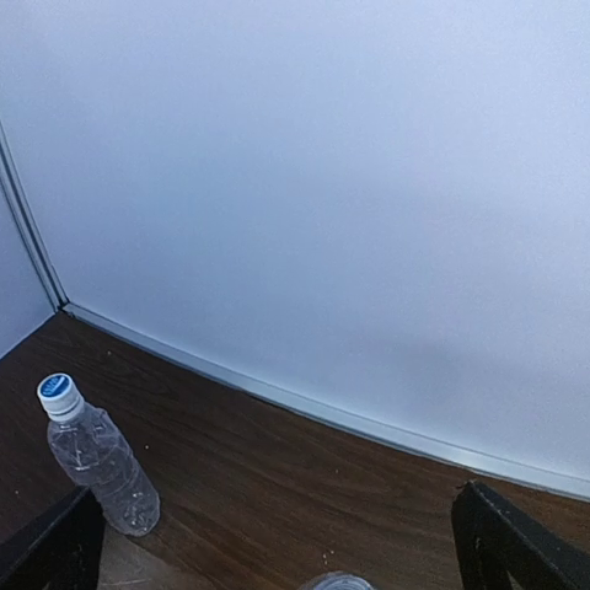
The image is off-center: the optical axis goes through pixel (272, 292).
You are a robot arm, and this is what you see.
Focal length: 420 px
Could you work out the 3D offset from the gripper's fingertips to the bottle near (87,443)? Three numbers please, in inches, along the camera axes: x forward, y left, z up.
(7.7, 5.7, -2.5)
